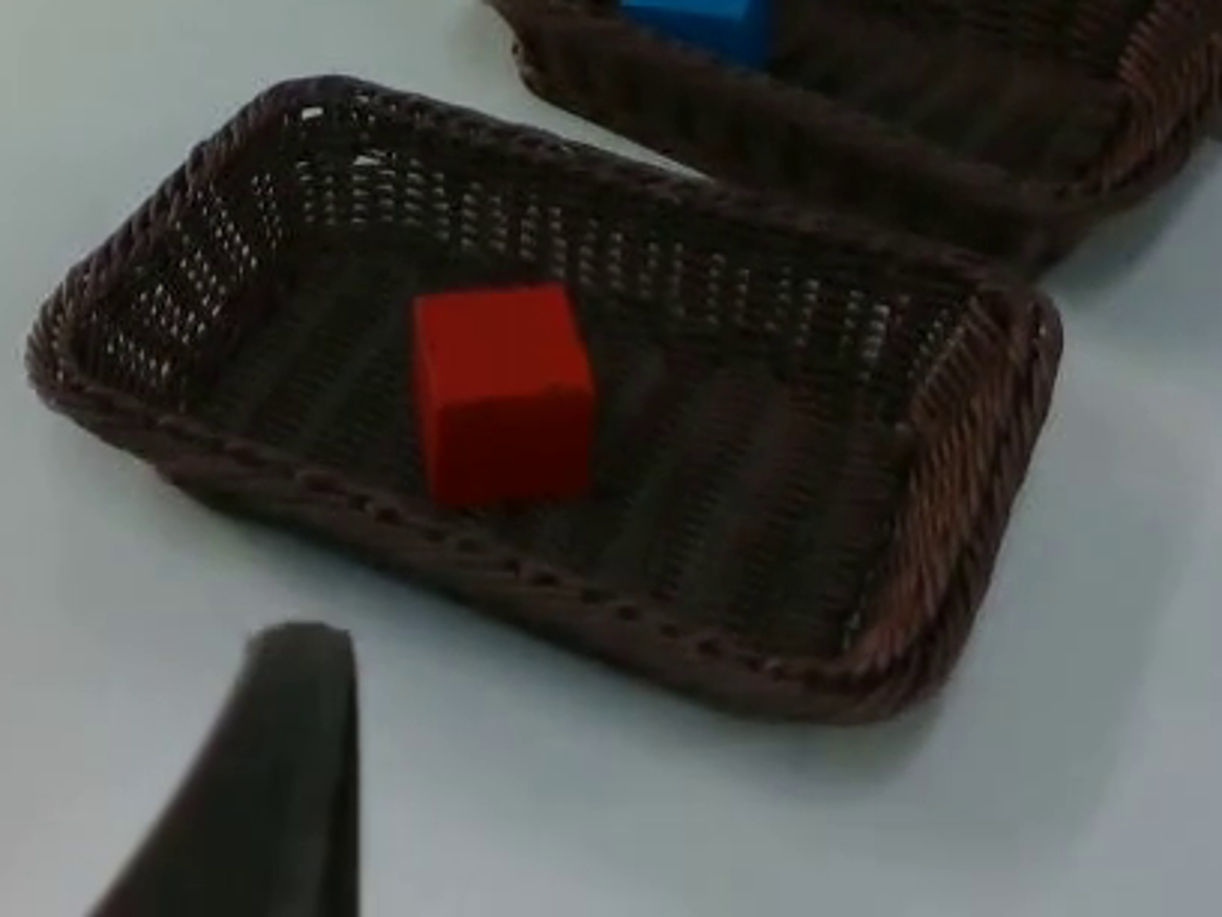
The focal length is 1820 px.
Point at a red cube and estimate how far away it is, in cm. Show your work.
Pixel: (504, 379)
Edge pixels: (497, 292), (513, 501)
Span in the image = √((513 − 497)² + (501 − 292)²) = 210 px
Physical span ≈ 6.6 cm
Distance = focal length × physical span ÷ span in the image = 1820 × 6.6 ÷ 210 = 57.2 cm
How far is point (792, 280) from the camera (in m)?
0.61
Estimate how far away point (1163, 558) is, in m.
0.57
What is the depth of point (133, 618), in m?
0.57
